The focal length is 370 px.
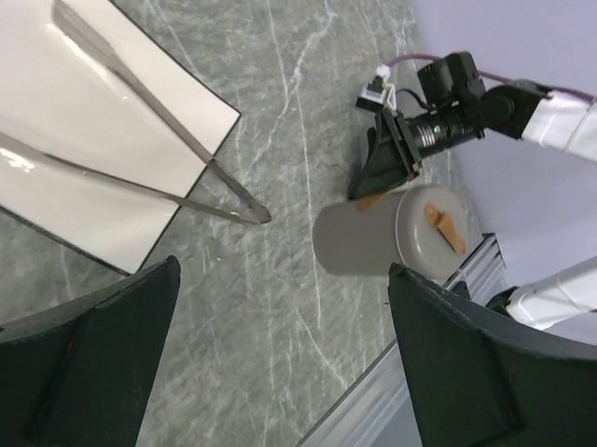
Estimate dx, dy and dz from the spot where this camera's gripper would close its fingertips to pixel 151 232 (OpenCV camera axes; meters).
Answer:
(-0.133, -0.011, 0.199)

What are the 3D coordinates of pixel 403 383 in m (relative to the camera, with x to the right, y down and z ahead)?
(0.172, 0.255, 0.587)

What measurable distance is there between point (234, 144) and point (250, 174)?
0.04 meters

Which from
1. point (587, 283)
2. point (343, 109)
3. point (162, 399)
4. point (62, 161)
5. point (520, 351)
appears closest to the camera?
point (520, 351)

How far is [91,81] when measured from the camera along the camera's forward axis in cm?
33.4

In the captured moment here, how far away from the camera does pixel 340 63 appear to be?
22.37 inches

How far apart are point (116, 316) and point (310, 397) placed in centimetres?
42.6

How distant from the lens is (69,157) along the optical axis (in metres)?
0.32

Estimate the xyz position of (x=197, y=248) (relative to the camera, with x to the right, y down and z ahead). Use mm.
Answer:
(-108, 24, 396)

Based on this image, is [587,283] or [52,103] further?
[587,283]

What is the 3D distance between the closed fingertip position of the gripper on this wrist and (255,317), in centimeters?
30.0

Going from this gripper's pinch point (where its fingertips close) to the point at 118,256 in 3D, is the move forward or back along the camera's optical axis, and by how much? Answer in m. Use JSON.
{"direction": "forward", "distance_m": 0.176}

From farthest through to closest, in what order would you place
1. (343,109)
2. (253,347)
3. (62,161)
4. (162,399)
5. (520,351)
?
(343,109), (253,347), (162,399), (62,161), (520,351)

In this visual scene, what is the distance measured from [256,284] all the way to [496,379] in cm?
38.1

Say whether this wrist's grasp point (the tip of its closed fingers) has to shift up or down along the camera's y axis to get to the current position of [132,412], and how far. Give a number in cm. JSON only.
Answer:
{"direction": "down", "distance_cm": 3.9}

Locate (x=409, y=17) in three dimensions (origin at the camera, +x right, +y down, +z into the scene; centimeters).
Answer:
(22.1, -41.0, 70.9)

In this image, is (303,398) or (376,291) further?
(376,291)

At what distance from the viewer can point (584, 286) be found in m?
0.46

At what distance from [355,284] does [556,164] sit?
1.599 ft

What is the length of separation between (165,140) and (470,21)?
0.65 meters

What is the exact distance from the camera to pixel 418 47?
0.72 meters

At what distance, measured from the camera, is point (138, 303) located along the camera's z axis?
11.2cm

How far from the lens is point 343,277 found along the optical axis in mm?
528

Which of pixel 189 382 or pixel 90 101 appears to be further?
pixel 189 382

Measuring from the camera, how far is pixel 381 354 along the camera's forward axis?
56.5 cm

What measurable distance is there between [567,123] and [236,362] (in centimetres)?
46.4

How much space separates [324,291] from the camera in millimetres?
502
